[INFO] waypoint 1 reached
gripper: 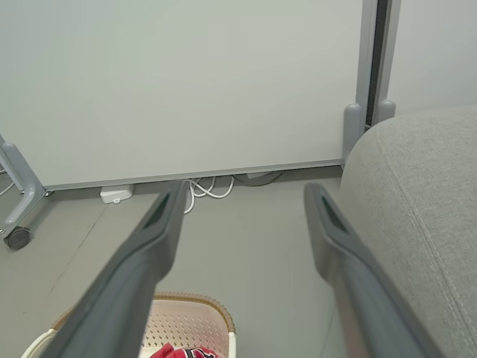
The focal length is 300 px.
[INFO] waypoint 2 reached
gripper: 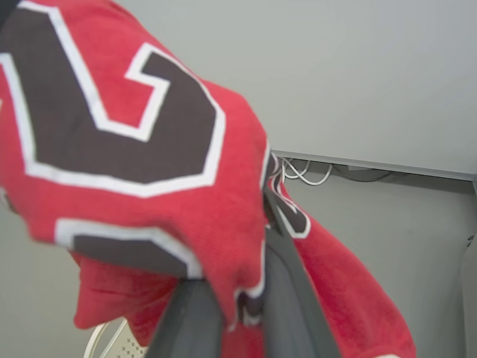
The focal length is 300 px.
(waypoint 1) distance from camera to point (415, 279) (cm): 26
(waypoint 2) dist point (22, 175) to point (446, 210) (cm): 82
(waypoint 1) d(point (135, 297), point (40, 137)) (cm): 95
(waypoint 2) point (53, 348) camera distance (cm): 58
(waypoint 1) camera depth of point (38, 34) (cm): 66
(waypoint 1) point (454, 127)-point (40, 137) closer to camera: point (454, 127)
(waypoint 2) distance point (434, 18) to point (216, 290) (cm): 61
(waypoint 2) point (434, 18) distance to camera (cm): 48
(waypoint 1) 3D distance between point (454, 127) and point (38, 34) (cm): 83
